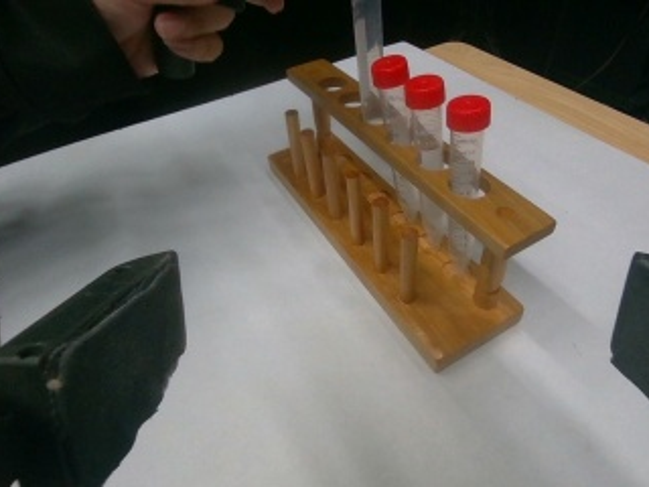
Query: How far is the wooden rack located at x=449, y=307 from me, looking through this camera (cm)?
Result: Around 27.0 cm.
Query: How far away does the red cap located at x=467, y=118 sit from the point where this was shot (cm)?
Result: Close to 20.7 cm.
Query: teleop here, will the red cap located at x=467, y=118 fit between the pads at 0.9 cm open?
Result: No
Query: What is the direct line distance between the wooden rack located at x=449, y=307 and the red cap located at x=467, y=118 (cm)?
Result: Close to 11.6 cm.
